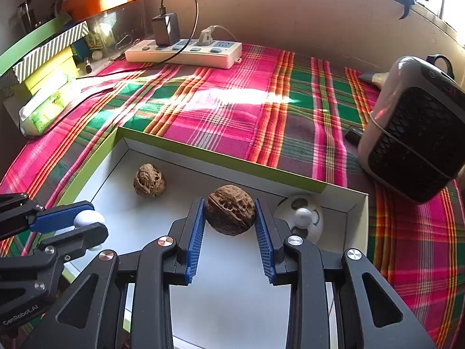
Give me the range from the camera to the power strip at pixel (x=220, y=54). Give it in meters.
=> 0.305 meters, roughly.
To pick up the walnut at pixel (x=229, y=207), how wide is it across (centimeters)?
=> Somewhere near 2.8 centimeters.
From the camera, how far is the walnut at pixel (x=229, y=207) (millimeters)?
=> Estimated at 105 millimeters.
